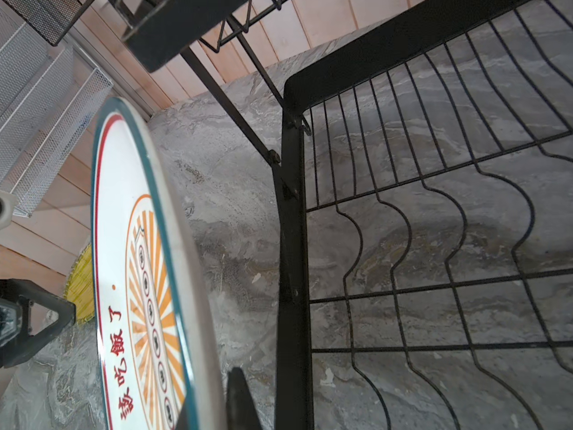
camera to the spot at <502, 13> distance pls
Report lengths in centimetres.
About 33.6 cm from the camera.

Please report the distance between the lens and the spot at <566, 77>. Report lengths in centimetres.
Roughly 29.7 cm.

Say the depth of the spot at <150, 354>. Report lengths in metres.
Close to 0.154 m.

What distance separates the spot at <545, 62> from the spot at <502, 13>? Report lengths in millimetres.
Straight line: 62 mm.

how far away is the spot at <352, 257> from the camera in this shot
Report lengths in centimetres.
Estimated at 30.1 cm.

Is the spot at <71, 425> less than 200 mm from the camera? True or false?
false

